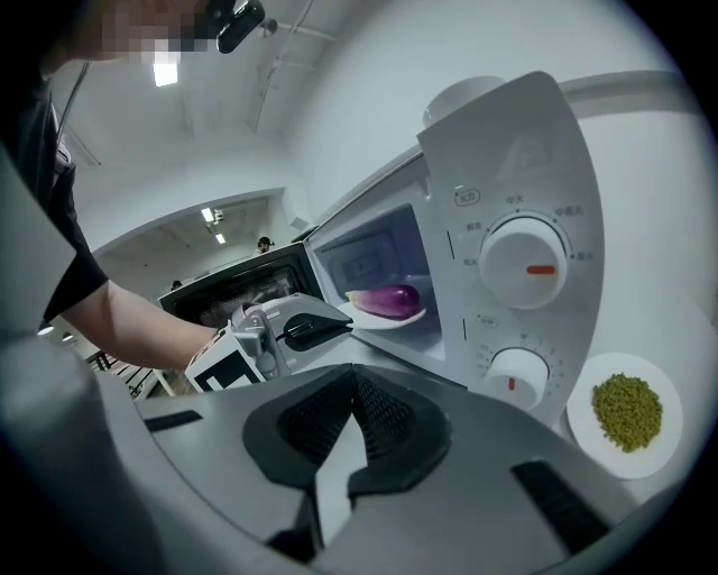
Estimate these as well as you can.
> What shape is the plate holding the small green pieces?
The plate is round.
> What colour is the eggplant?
The eggplant is purple.
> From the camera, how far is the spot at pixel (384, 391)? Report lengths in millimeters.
73mm
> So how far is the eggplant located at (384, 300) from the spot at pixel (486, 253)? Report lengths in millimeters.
169mm
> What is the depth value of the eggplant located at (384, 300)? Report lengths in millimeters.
229mm
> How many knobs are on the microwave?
There are two knobs on the microwave.
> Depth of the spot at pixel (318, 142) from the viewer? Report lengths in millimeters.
1561mm
